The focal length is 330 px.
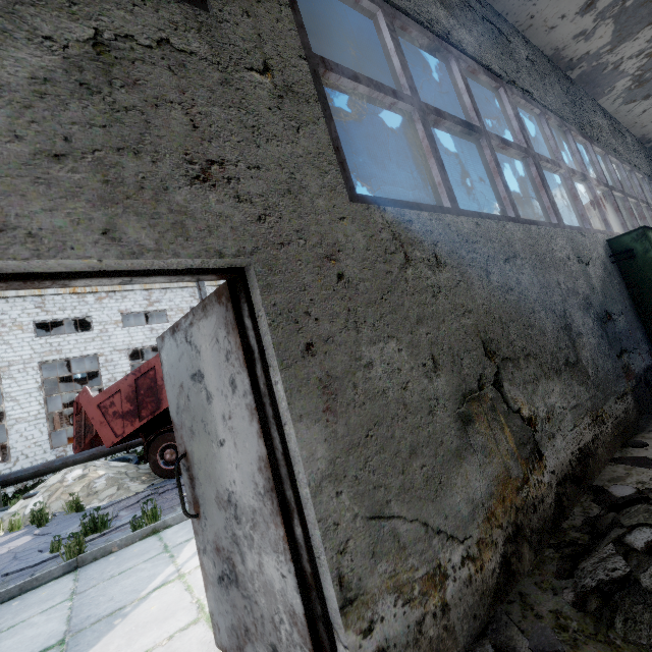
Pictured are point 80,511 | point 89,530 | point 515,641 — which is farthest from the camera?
point 80,511

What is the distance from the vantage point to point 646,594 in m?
1.59

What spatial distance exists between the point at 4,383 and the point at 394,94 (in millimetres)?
24516

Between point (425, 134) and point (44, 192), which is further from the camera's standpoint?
point (425, 134)

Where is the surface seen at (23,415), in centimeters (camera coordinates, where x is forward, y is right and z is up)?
(1822, -1688, -498)

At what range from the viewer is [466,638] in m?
1.70

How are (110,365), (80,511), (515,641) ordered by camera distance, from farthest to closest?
1. (110,365)
2. (80,511)
3. (515,641)

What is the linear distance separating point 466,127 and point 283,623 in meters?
4.59

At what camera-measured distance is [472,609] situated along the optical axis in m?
1.78

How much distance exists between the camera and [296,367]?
1.60 metres

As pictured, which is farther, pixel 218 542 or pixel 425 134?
pixel 425 134

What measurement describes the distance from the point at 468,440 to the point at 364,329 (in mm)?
1048

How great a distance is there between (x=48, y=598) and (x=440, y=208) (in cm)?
616

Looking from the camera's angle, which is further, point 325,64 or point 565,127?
point 565,127

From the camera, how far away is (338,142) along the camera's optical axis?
233 centimetres

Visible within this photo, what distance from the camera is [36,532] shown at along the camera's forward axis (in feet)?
23.6

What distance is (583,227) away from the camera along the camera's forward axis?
512 centimetres

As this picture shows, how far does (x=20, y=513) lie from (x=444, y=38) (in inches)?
541

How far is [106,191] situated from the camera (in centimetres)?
134

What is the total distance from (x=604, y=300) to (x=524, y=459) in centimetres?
350

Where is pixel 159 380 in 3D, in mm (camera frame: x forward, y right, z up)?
(9391, -4798, -1570)

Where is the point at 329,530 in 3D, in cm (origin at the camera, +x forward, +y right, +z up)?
(146, 2, -91)

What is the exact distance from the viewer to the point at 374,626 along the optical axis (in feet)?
4.76
